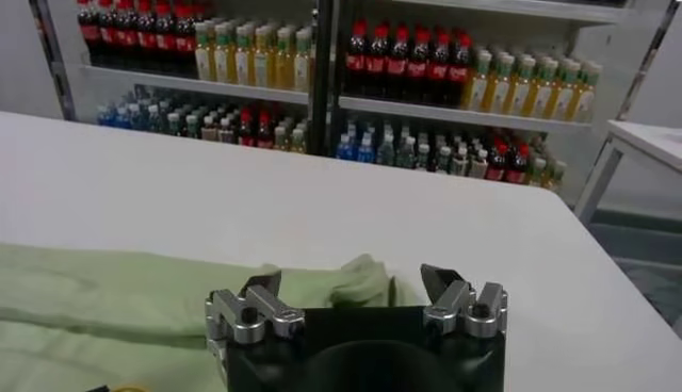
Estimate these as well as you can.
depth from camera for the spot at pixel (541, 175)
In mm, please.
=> 1296 mm from the camera.
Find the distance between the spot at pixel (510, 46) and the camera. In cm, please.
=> 141.8 cm.
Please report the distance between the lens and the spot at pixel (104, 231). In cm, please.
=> About 39.3 cm from the camera.
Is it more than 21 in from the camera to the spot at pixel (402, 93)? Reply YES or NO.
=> YES
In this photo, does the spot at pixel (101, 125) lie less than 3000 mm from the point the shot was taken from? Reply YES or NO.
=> YES
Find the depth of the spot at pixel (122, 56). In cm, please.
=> 130.9 cm.
